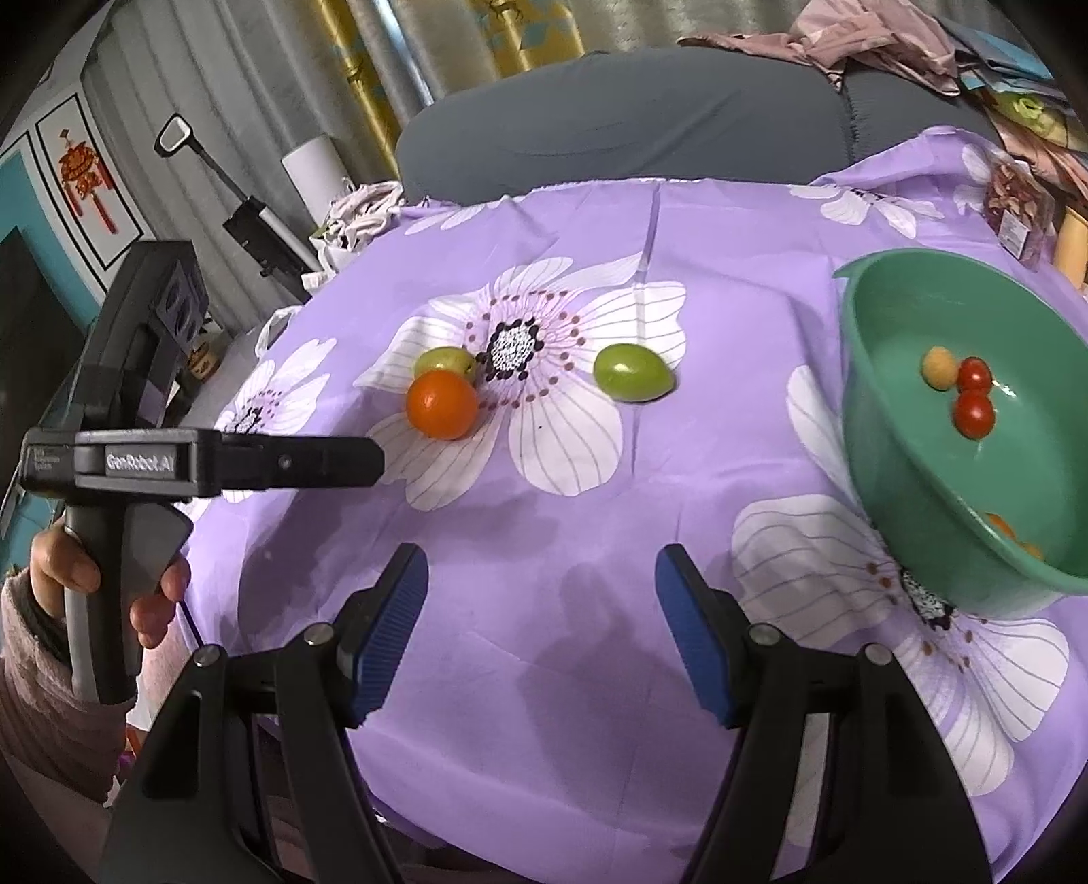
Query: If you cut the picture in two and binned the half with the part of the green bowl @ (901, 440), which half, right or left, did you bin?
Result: right
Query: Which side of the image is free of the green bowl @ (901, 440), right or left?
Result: left
